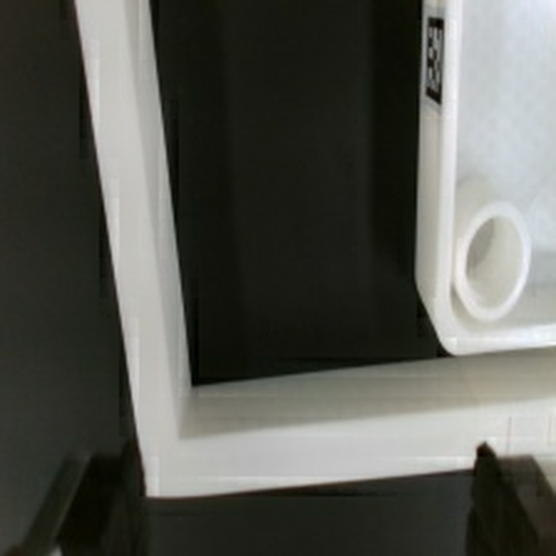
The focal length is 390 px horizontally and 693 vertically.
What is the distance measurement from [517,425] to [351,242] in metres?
0.097

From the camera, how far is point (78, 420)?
9.23 inches

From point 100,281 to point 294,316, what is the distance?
10.7 centimetres

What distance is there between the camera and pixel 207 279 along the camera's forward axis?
0.707ft

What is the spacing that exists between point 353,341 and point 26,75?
0.186 m

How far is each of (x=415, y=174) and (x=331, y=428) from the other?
0.084m

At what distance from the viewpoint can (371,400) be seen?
20.6 cm

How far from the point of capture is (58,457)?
240mm

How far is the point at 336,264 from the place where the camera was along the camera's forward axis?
21.1 centimetres

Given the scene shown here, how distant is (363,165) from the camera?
200 millimetres

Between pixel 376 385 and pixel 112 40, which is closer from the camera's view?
pixel 112 40

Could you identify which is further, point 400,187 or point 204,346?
point 204,346

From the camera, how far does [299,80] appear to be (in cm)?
19.3

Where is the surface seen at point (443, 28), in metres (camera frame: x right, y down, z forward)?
(0.067, -0.057, 0.164)

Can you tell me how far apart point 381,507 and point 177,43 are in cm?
18.9

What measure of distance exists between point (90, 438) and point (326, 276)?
15.1 cm

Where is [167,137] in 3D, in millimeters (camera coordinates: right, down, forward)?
(-58, -39, 200)

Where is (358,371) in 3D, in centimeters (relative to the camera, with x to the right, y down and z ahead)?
(4.4, 3.1, 22.3)

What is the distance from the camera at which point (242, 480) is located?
0.206 m

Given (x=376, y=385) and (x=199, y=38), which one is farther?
(x=376, y=385)

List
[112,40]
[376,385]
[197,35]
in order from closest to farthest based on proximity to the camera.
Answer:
[112,40], [197,35], [376,385]

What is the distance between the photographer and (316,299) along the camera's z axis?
21.6 centimetres

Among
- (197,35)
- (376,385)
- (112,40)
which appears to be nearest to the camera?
(112,40)
